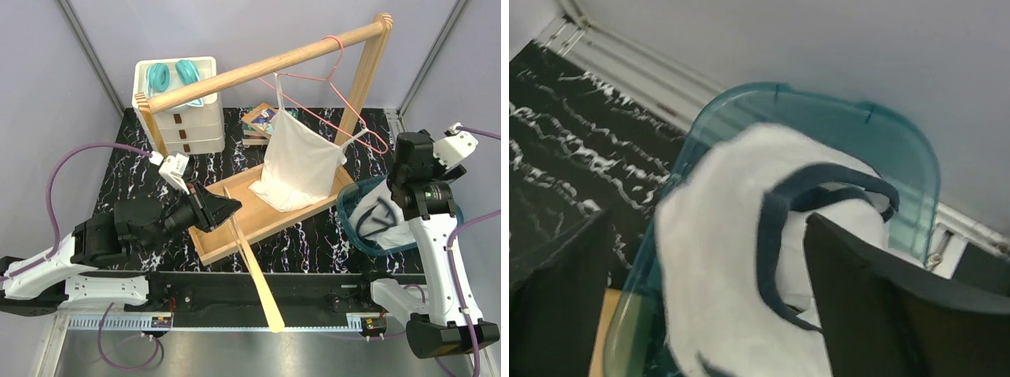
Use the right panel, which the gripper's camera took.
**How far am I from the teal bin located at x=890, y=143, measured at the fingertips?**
0.317 m from the fingertips.

